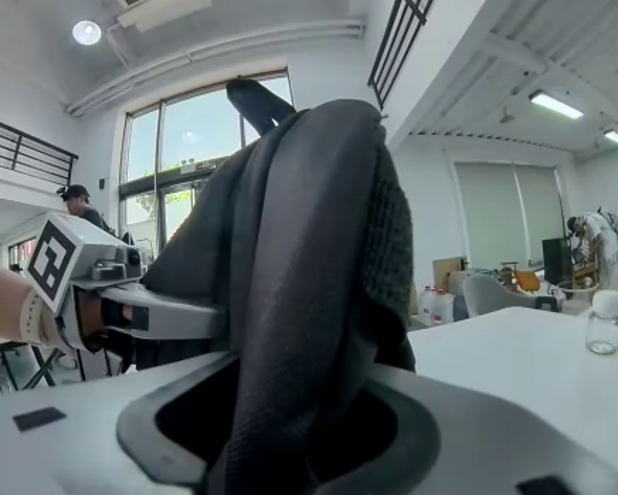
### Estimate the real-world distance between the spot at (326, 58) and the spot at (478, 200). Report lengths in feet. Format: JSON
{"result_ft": 11.5}

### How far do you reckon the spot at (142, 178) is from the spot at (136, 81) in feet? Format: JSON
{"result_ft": 6.4}

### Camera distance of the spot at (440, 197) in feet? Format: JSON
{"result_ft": 9.9}

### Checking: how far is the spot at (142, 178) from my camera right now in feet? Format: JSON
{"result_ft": 10.3}

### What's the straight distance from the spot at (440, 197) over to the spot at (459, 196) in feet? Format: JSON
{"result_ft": 1.2}

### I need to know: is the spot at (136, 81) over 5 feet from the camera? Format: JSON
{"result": true}

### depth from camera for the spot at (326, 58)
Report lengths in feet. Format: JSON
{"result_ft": 9.9}

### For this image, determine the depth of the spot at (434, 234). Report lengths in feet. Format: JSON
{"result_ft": 9.9}

